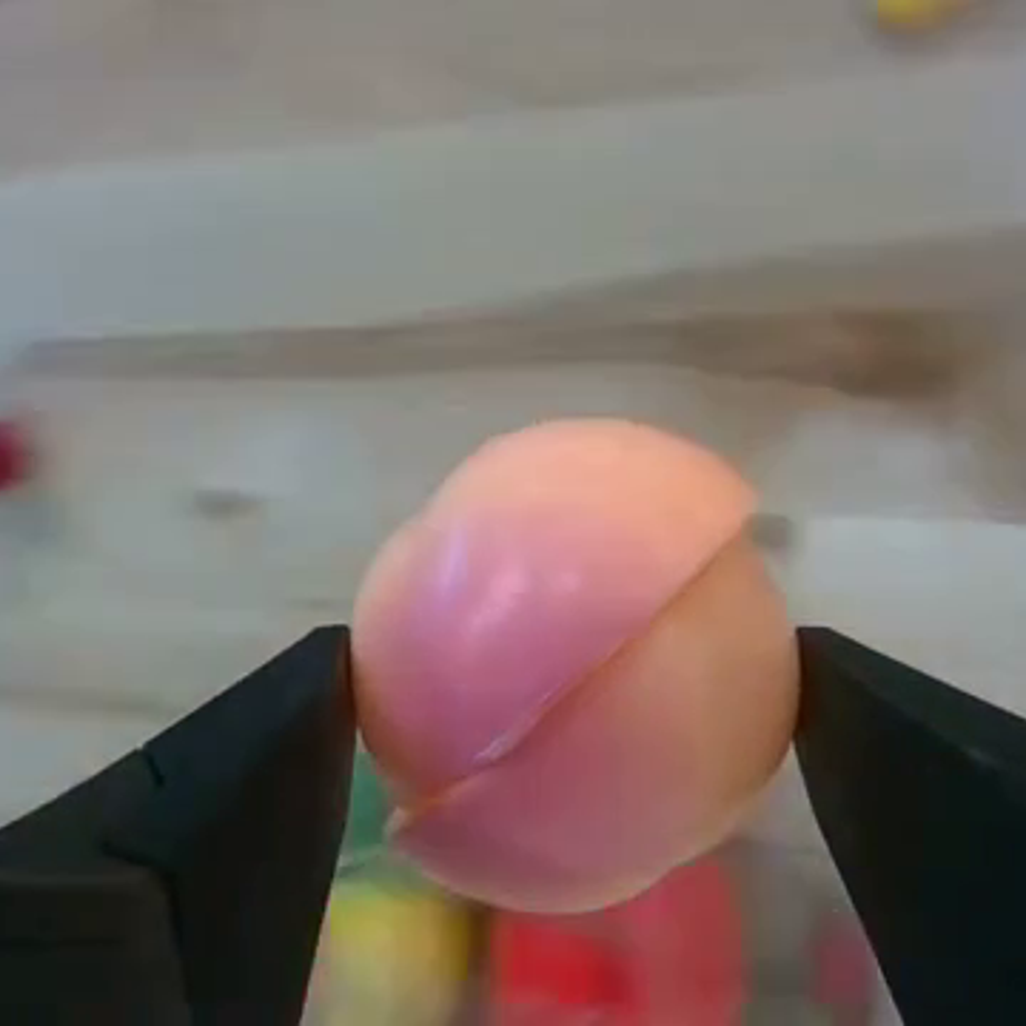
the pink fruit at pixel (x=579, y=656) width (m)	0.045
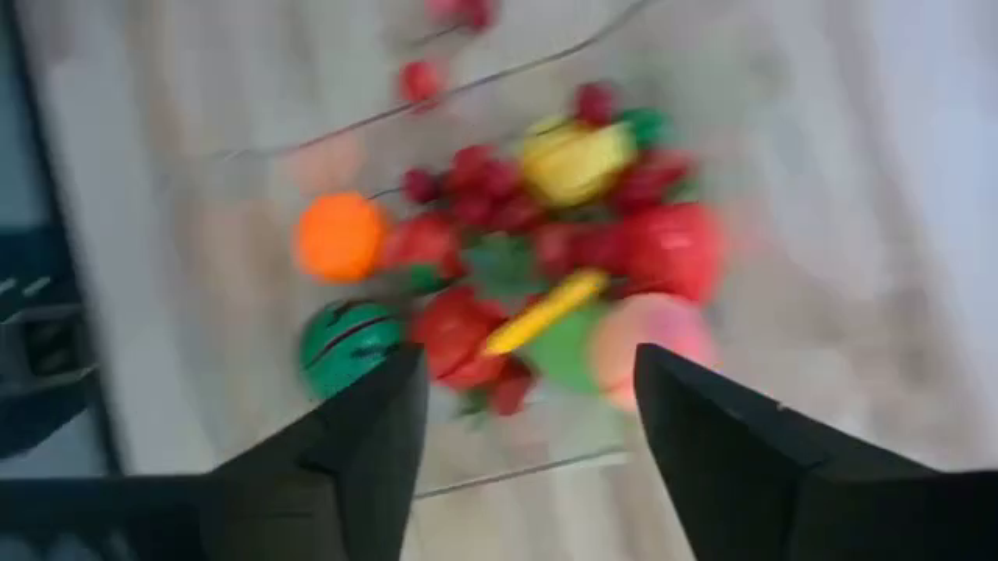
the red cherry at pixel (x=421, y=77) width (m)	0.025
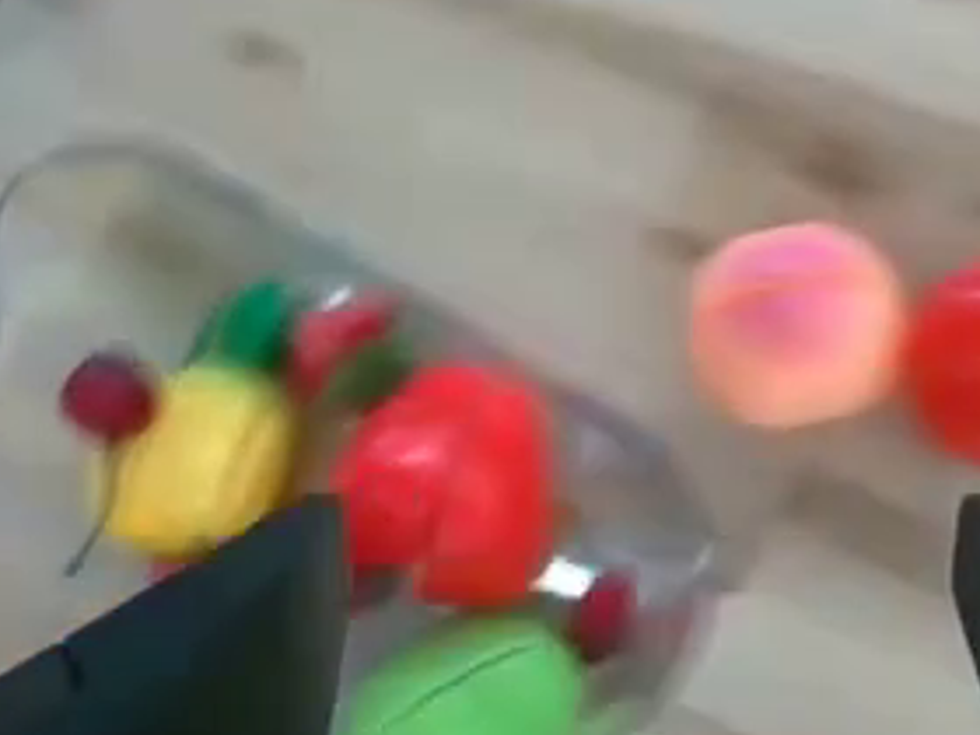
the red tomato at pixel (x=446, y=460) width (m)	0.054
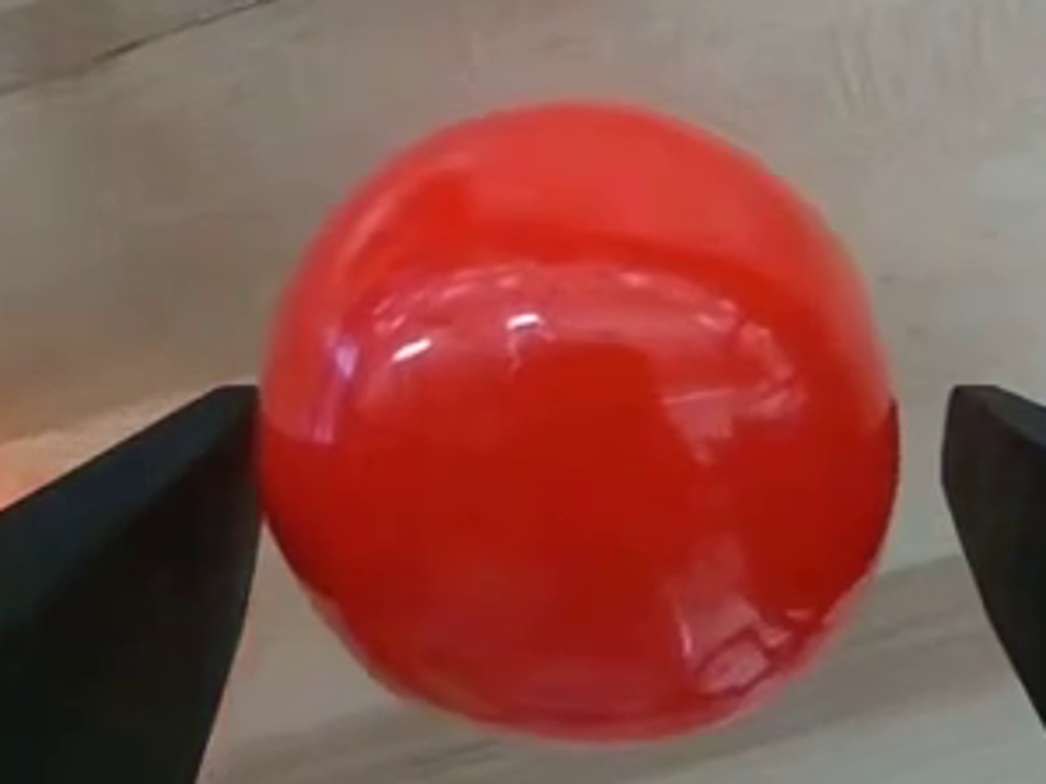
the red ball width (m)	0.054
